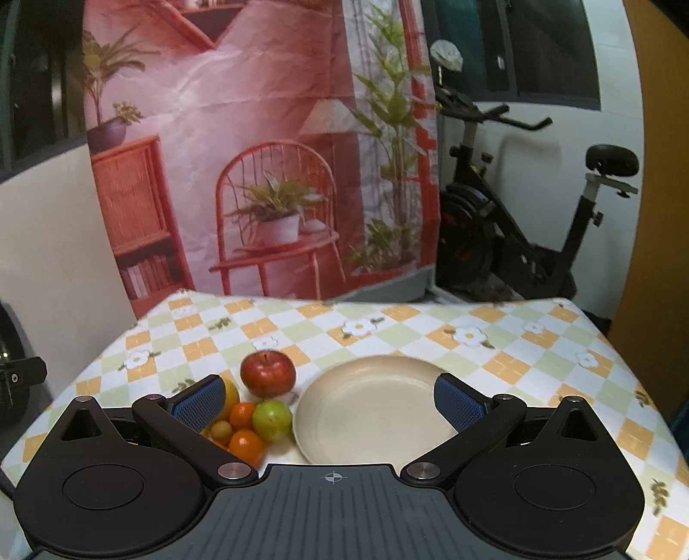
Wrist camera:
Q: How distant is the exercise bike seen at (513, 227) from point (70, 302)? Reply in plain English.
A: The actual distance between point (70, 302) and the exercise bike seen at (513, 227) is close to 177.5 cm.
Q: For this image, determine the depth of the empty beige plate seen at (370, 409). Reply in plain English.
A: Relative to the camera, the empty beige plate seen at (370, 409) sits at a depth of 35.8 cm.
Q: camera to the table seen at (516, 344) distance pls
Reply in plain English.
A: The distance from the camera to the table seen at (516, 344) is 42.9 cm.
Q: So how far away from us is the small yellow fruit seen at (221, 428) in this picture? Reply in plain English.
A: Measured from the camera, the small yellow fruit seen at (221, 428) is 32.4 cm away.
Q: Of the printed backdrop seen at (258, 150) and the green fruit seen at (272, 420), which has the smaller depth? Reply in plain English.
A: Of the green fruit seen at (272, 420) and the printed backdrop seen at (258, 150), the one nearer the lens is the green fruit.
